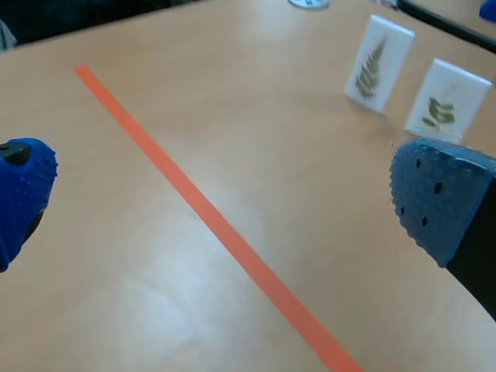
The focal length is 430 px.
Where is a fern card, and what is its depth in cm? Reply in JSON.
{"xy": [384, 51], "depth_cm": 51.2}
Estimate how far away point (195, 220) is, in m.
0.41
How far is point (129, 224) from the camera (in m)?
0.41
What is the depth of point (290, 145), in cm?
49.7
